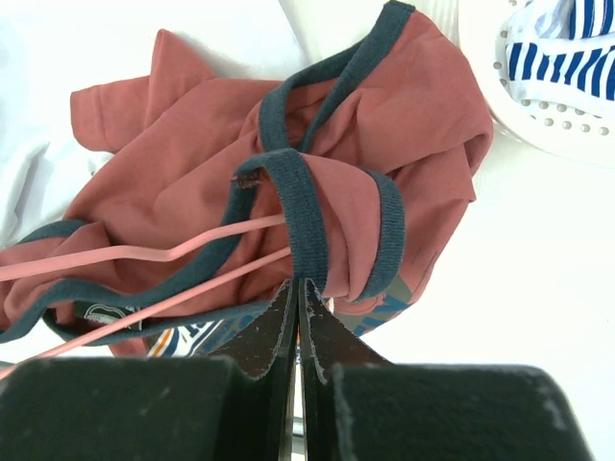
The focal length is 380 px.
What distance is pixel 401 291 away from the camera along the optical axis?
0.227 m

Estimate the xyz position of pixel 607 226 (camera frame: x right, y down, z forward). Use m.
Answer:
(0.209, -0.005, 0.259)

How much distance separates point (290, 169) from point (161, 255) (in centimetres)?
8.0

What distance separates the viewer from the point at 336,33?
10.89 inches

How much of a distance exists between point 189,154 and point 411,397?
8.79 inches

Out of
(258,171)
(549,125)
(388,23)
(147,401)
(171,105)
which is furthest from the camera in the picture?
(549,125)

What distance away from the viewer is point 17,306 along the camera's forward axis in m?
0.207

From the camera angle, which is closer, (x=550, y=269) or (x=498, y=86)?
(x=498, y=86)

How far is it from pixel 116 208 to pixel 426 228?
0.622 feet

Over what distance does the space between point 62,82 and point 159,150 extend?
0.135m

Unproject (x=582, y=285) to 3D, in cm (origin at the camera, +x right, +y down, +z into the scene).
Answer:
(19.5, 3.7, 26.3)

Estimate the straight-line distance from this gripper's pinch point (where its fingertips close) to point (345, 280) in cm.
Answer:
2.5

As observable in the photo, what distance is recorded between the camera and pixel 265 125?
201mm

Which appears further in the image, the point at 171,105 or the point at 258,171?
the point at 171,105

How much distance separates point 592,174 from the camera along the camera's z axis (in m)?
0.259

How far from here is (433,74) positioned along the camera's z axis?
19.6 cm

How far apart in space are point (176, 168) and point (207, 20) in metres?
0.097

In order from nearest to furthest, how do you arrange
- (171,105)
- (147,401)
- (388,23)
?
(147,401)
(388,23)
(171,105)

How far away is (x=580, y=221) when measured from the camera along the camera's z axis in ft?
0.857

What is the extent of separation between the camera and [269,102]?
207 mm

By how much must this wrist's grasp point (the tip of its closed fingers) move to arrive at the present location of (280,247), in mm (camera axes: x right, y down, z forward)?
(-11, -13, 50)

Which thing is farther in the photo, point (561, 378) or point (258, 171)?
point (561, 378)

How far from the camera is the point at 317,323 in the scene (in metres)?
0.097

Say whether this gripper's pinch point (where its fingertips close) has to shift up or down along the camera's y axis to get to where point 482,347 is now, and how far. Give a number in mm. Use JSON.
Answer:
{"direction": "down", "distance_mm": 63}

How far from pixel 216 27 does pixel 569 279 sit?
296 mm

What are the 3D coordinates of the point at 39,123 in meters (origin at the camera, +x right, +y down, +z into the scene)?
(-0.215, -0.089, 0.299)

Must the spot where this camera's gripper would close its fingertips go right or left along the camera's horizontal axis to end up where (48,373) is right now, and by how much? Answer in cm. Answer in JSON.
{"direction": "left", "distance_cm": 1.9}
